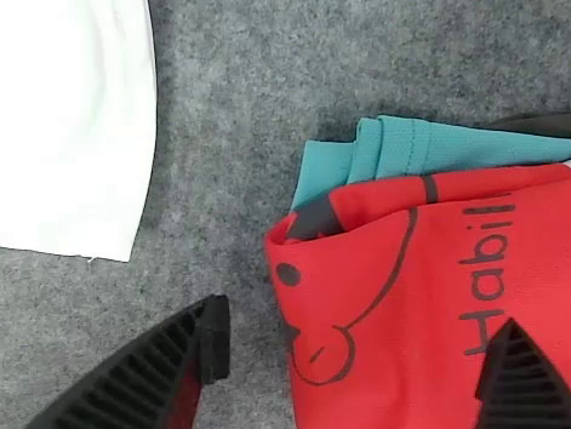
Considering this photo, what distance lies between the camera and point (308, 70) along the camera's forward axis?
0.752 ft

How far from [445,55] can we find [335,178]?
2.93 inches

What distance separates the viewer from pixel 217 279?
248mm

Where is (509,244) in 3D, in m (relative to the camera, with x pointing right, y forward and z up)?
(0.083, 0.208, -0.011)

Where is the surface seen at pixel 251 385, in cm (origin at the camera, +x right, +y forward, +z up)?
(-1.7, 26.4, -8.3)

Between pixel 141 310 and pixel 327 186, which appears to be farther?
pixel 141 310

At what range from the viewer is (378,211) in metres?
0.206

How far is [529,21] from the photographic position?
236 millimetres

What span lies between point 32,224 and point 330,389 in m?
0.142

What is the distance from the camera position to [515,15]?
0.235 metres

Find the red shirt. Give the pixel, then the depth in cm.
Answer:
(446, 273), 20.9 cm

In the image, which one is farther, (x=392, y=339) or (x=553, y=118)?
(x=553, y=118)

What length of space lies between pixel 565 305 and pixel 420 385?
0.208 ft

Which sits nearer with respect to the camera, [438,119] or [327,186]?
[327,186]

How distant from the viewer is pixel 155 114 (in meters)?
0.226

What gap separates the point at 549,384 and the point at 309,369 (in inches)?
4.65

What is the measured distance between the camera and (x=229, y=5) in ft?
0.717

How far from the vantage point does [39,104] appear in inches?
8.64
